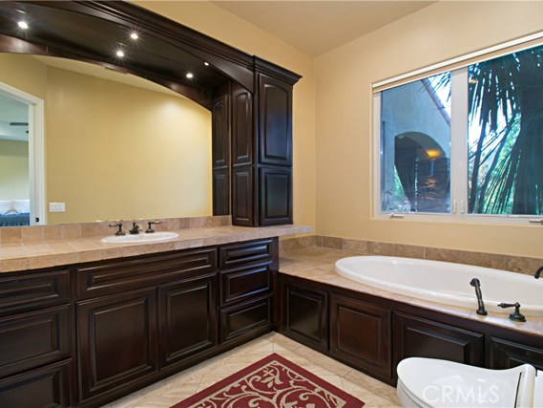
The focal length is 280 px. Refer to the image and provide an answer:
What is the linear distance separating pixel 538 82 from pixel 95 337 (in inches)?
146

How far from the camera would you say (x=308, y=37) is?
326 cm

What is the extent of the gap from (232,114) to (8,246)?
2.04m

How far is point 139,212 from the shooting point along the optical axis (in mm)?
2418

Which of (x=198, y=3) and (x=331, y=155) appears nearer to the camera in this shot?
(x=198, y=3)

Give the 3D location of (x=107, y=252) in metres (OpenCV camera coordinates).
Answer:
(-0.96, 0.29, 1.66)

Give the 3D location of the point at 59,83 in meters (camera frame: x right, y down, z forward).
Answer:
(-1.57, -0.89, 2.10)

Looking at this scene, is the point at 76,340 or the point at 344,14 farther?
the point at 344,14

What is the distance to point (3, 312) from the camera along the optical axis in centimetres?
140

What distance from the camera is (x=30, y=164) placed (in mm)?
1958

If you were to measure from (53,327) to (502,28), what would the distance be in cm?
382

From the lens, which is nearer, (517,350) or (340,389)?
(517,350)

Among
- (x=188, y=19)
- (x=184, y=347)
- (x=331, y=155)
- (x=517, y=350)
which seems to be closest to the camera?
(x=517, y=350)

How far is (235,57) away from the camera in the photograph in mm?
2605

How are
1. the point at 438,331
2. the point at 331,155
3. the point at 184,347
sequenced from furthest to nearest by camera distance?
the point at 331,155 → the point at 184,347 → the point at 438,331

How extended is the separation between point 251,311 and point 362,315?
98 centimetres

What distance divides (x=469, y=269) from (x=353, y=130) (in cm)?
185

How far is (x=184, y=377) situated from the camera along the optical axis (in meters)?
2.03

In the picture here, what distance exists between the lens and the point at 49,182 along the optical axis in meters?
2.03

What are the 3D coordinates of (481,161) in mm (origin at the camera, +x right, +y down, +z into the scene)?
(1899, -380, 2510)

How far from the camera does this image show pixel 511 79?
2359 mm

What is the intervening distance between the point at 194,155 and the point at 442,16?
2.70 m

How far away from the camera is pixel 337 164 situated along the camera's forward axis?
3.47m
